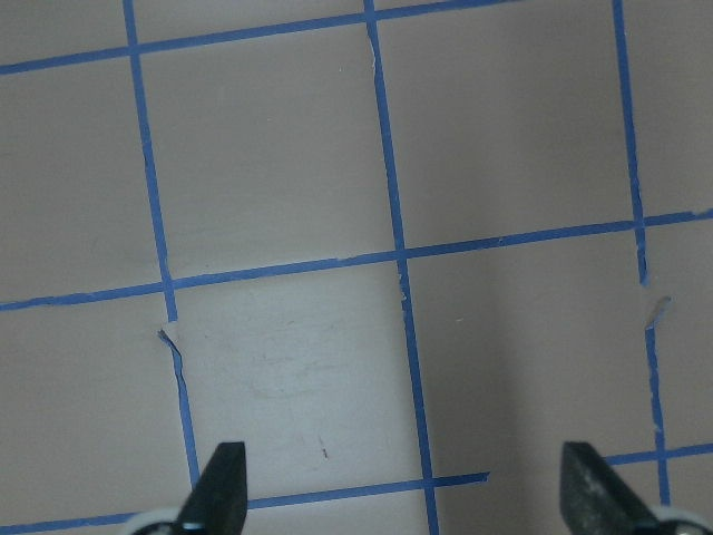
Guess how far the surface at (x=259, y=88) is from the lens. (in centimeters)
approximately 51.6 centimeters
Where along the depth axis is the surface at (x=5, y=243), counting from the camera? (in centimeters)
approximately 52.7 centimeters
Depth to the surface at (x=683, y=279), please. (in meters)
approximately 0.520 meters
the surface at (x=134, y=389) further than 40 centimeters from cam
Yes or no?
yes
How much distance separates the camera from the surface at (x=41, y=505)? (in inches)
approximately 21.3 inches
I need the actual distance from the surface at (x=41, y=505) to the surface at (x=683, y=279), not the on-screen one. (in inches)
approximately 27.8 inches
